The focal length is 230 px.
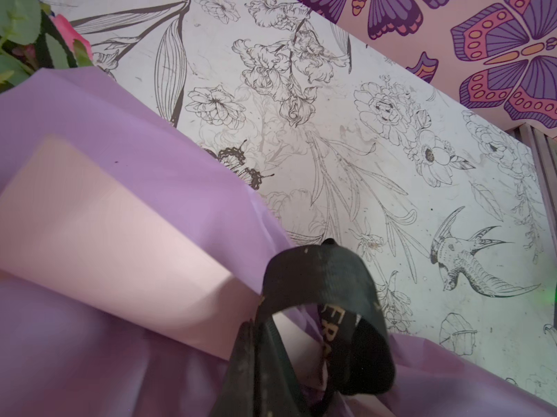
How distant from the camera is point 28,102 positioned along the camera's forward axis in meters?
0.102

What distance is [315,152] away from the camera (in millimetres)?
272

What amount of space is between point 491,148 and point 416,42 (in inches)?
8.43

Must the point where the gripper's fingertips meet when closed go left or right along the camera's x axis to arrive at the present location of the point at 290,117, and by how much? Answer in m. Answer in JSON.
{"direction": "right", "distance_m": 0.023}

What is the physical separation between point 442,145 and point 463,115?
4.43 inches

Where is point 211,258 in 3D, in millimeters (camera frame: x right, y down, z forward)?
(-25, 17, 83)

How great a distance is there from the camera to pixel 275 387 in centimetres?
6.3

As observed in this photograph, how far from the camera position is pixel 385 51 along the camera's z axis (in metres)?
0.474

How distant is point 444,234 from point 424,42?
35.1cm

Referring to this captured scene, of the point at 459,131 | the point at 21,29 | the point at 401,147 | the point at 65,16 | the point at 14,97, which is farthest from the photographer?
the point at 459,131

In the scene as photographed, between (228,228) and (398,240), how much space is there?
7.96 inches

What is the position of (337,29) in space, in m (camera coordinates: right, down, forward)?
(0.098, -0.286, 0.406)

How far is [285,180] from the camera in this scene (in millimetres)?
240

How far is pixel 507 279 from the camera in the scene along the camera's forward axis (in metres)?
0.297

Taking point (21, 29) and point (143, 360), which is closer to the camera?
point (143, 360)

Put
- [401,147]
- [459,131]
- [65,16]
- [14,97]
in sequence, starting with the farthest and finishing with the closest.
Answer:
[459,131] > [401,147] > [65,16] > [14,97]

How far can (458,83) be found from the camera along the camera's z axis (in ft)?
1.562

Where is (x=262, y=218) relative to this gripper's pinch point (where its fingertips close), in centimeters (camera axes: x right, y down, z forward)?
(0.0, -4.3, 6.2)

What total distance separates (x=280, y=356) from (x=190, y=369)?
0.211 ft

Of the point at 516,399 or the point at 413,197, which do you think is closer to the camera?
the point at 516,399

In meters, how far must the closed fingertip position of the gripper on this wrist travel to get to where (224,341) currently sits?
0.017

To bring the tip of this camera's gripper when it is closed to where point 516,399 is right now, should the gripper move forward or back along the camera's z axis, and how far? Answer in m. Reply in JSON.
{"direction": "forward", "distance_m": 0.059}

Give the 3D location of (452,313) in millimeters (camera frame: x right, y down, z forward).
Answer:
(166, 95, 249)

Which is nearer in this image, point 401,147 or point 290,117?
point 290,117

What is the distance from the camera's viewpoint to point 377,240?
251 mm

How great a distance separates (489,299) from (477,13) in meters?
0.404

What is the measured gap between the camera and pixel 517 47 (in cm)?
41.5
